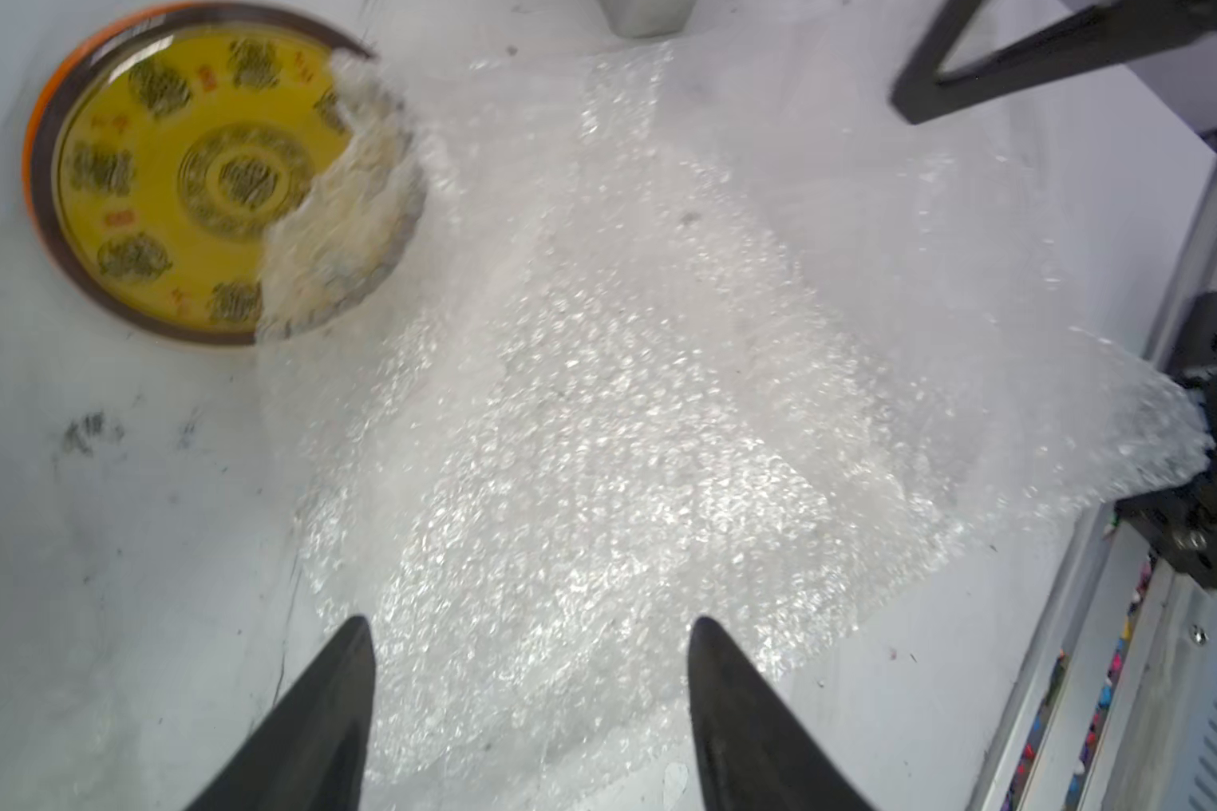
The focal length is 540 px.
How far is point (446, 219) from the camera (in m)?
0.27
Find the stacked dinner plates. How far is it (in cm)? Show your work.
Position in the image: (172, 177)
Endpoints: (105, 305), (248, 2)
Apparent size = √((248 − 105)² + (305 − 2)²) = 335 px
True size ≈ 14.6 cm
Depth = focal length × true size / apparent size = 540 × 14.6 / 335 = 23.5 cm
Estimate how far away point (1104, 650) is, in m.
0.29
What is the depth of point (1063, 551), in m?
0.30
